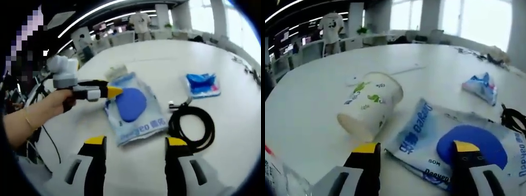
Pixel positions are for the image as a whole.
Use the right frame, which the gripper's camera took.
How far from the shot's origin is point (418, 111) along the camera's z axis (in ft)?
0.494

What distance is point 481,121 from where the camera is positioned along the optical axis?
0.138 metres

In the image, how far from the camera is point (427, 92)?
0.781 ft

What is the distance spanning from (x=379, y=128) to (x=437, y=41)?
2.053 m

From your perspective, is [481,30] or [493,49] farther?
[481,30]

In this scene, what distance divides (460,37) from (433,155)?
8.479 feet

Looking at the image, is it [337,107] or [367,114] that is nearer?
[367,114]

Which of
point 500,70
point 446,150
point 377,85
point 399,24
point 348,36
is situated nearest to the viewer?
point 446,150

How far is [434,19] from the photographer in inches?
85.70

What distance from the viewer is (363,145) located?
10.3 centimetres

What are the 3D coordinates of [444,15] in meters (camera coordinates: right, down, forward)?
(1.089, -2.005, 1.900)

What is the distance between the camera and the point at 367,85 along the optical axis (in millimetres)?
138

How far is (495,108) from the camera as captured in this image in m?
0.181

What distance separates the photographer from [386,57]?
50.1 centimetres

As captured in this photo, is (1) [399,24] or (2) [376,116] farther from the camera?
(1) [399,24]

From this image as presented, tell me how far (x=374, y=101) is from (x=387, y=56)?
1.455ft

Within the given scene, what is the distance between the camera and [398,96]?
15.4cm

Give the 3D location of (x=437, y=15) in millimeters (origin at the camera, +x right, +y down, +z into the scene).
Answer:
(971, -2075, 2046)

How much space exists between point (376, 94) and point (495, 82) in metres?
0.473

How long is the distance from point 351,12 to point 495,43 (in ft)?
19.067

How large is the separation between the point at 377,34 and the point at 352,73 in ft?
9.973

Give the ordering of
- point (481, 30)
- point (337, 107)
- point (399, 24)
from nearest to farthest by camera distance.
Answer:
point (337, 107) < point (481, 30) < point (399, 24)

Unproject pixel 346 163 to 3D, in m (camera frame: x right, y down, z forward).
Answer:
(-0.043, 0.053, 0.074)
